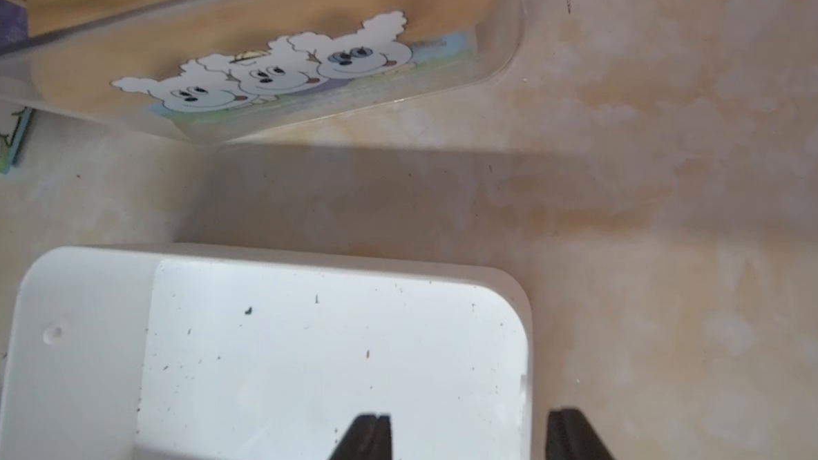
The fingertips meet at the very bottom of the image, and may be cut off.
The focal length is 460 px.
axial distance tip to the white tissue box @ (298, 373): 0.09 metres
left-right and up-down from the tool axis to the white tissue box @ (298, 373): 0.07 metres left, 0.07 metres down
